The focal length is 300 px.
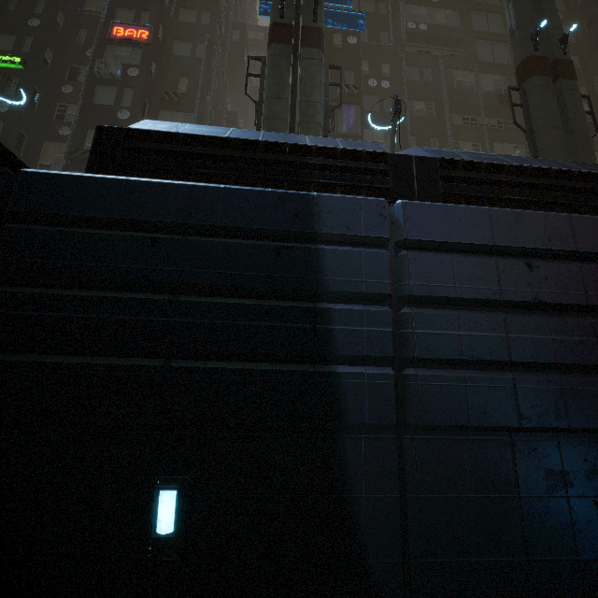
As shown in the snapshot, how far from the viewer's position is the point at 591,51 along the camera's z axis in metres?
22.4

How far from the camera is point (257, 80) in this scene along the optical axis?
1225 inches

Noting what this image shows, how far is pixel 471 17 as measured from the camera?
23.1m

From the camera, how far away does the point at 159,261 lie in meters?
4.39

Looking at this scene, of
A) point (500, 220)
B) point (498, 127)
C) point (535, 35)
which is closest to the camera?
point (500, 220)

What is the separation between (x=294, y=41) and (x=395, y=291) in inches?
500

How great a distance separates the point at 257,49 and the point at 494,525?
136 feet

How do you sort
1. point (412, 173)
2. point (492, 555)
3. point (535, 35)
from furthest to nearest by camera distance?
1. point (535, 35)
2. point (412, 173)
3. point (492, 555)

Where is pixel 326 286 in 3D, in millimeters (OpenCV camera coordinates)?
(418, -191, 4531)

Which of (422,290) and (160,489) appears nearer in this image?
(160,489)

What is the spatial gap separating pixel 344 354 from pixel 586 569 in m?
4.37

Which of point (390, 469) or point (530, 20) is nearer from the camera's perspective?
point (390, 469)

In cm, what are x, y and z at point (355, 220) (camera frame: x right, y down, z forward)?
(92, -128, 486)

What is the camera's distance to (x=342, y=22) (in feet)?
45.2

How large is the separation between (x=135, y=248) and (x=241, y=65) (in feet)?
92.7

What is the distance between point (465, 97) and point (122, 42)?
22180 millimetres

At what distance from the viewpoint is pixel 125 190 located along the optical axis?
4.62 meters

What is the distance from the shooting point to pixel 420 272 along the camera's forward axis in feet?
15.5

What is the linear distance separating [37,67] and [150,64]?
20.1 feet

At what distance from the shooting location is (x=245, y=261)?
4.51m

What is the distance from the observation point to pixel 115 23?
58.3 ft

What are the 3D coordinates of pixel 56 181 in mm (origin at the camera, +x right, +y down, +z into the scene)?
(-3690, -1785, 4551)

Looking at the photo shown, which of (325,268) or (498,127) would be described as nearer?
(325,268)
